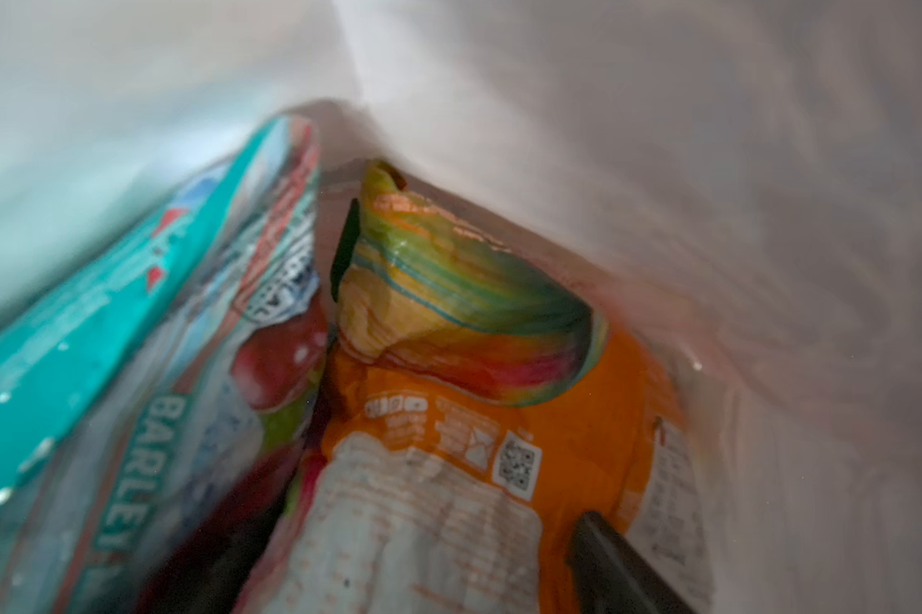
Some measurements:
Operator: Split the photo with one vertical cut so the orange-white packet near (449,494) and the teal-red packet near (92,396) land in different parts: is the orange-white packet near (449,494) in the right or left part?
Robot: Right
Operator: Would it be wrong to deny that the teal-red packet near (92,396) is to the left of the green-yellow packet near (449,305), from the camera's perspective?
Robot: Yes
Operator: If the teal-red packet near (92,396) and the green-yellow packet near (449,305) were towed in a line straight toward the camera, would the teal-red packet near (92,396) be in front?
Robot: Yes
